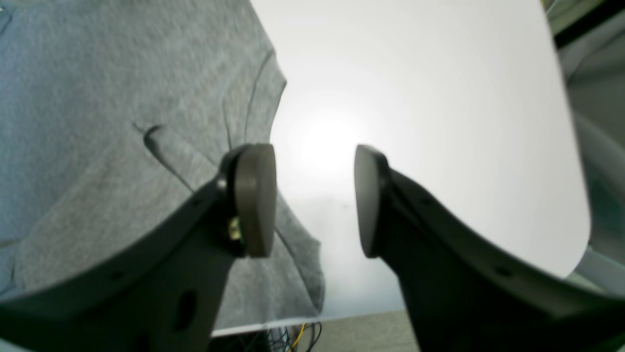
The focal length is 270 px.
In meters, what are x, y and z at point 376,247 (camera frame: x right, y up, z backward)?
(0.022, -0.025, -0.093)

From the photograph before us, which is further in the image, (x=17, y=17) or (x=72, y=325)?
(x=17, y=17)

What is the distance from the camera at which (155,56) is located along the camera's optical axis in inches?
8.97

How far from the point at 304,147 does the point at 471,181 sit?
13.1 centimetres

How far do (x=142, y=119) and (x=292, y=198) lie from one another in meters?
0.146

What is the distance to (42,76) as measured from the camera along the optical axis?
9.31 inches

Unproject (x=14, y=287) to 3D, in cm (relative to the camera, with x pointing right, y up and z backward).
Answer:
(-28.1, -10.4, -24.6)

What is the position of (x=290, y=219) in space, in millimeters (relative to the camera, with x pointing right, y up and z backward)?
(-18, -35, -218)

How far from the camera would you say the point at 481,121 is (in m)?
0.202

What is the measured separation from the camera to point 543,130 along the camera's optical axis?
19.8 cm

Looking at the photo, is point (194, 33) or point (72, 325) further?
point (194, 33)

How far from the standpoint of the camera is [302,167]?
21.7 cm

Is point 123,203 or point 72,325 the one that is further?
point 123,203

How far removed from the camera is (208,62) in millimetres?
225

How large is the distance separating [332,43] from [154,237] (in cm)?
20.0

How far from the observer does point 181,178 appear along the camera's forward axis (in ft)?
0.743

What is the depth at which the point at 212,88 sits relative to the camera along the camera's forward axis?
0.222 m

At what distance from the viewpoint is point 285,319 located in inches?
8.57

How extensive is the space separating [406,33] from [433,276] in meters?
0.201

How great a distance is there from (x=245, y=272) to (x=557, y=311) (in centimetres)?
21.1

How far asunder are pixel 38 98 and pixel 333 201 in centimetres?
28.0
